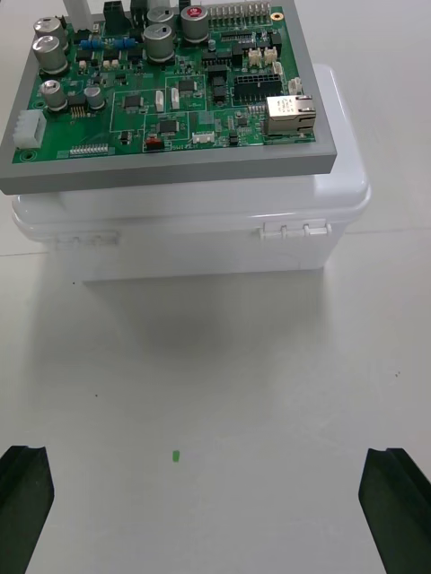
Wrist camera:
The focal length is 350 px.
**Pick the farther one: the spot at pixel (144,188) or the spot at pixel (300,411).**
the spot at pixel (300,411)

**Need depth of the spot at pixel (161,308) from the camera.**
12.8 inches

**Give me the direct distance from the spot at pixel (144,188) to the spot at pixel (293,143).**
3.6 inches

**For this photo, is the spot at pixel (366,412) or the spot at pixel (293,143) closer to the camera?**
the spot at pixel (293,143)

